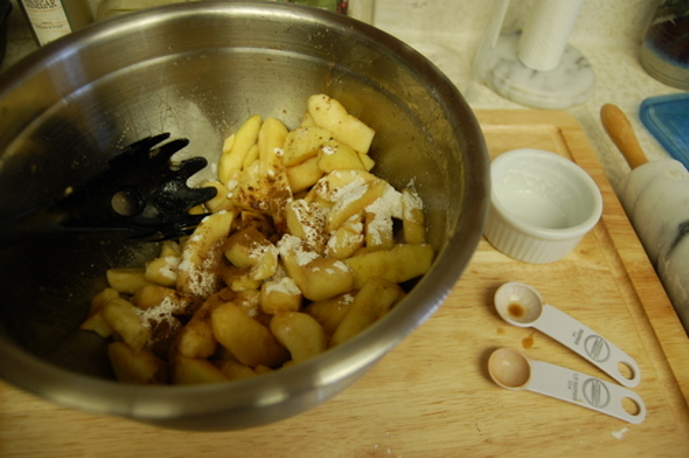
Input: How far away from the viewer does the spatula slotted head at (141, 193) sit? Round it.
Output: 45 centimeters
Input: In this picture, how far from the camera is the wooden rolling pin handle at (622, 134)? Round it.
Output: 57 centimeters
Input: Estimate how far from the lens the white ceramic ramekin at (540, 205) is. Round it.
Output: 52 centimeters
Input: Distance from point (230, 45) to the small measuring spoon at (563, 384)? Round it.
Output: 33 centimeters
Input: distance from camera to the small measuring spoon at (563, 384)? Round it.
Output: 42 centimeters
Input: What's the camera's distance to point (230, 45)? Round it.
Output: 48 centimeters
